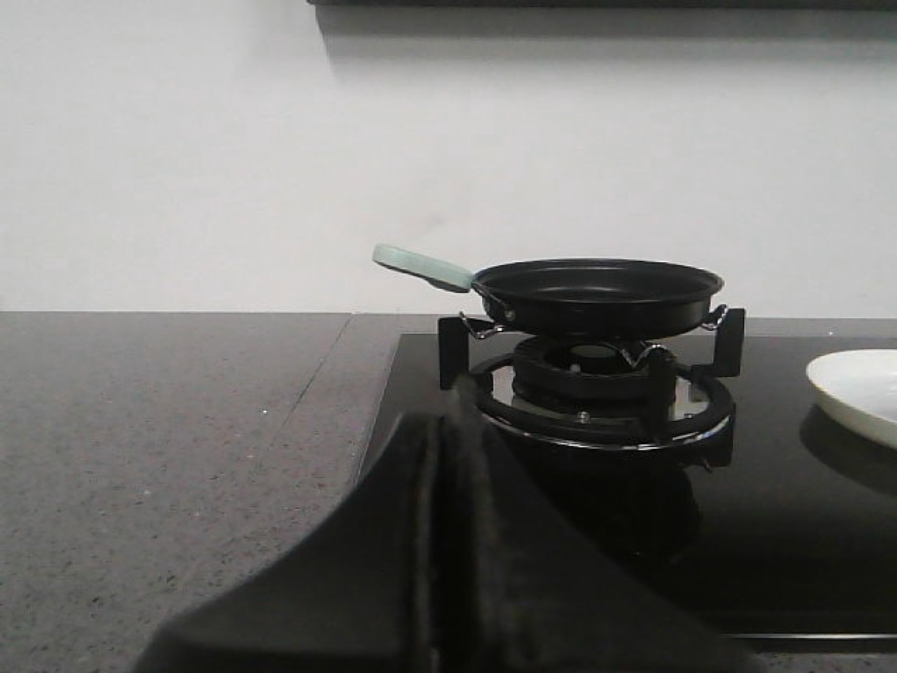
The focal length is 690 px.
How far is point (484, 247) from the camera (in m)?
0.742
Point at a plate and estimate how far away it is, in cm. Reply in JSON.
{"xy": [855, 382], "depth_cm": 49.5}
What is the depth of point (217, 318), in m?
0.738
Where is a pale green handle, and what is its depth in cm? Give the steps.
Location: (443, 274)
Edges: (373, 251), (471, 284)
Size in the image = √((471 − 373)² + (284 − 251)²) = 103 px
Actual size ≈ 6.3 cm
Distance from the camera = focal length × actual size / size in the image = 690 × 6.3 / 103 = 42.2 cm
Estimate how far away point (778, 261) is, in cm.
74.0
